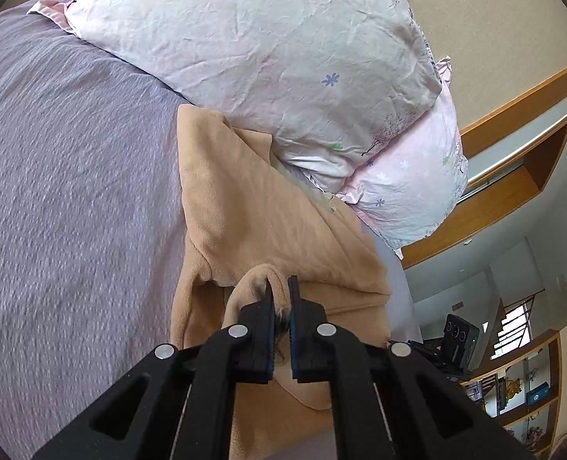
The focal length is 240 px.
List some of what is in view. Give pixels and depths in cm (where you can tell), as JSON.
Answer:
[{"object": "tan garment", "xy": [253, 212], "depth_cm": 21.5}, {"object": "pillows", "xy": [264, 62], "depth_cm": 19.2}, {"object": "bed", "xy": [71, 189]}]

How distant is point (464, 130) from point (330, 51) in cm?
63.0

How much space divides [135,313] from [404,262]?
215.9 cm

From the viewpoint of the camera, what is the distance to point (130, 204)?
13.4 centimetres

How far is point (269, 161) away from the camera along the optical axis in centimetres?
29.7

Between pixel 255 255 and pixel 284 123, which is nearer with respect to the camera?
pixel 255 255

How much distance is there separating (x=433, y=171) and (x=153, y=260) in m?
0.571

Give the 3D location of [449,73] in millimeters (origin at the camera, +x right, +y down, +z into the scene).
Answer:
(397, -369, 369)

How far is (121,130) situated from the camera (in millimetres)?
145

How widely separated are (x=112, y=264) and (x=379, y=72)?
0.340 meters

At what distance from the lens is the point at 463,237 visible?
156.7 centimetres

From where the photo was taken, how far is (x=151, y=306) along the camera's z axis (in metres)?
0.119

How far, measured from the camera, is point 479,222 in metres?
1.477

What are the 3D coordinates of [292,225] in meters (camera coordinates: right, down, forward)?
(0.010, -0.005, 0.263)

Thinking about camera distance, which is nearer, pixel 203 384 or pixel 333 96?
pixel 203 384

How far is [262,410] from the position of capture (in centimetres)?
13.1

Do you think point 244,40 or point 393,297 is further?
point 393,297

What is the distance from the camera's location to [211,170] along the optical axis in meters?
0.177
